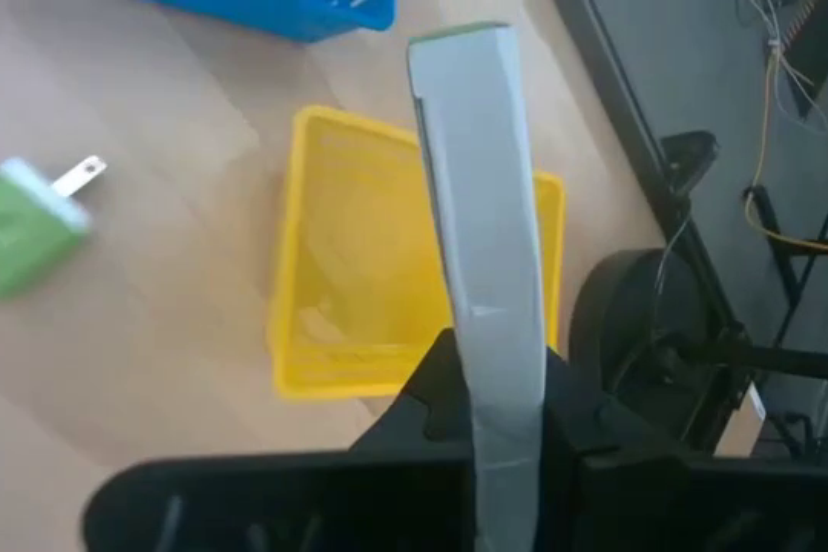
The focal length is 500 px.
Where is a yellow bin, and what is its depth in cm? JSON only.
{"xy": [358, 276], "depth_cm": 26.5}
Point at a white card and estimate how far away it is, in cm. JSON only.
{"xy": [477, 200], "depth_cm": 6.8}
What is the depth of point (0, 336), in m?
0.182
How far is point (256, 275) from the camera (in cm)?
23.6
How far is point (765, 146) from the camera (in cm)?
267.1
